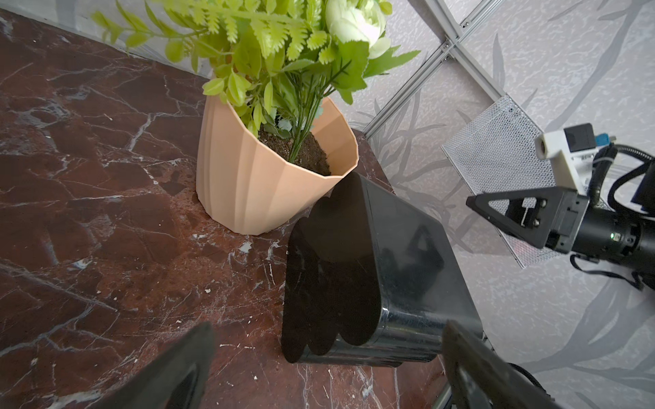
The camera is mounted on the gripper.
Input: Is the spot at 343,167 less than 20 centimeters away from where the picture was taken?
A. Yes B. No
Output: B.
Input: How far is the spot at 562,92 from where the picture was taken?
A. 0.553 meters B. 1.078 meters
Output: A.
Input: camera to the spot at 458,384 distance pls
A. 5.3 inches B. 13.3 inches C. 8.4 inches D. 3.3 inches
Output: D.
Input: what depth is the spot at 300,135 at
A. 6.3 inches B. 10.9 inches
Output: B.
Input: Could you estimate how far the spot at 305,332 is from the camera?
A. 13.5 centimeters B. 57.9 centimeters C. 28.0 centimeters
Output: C.
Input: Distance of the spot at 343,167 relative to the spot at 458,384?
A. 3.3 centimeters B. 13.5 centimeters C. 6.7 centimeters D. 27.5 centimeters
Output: D.
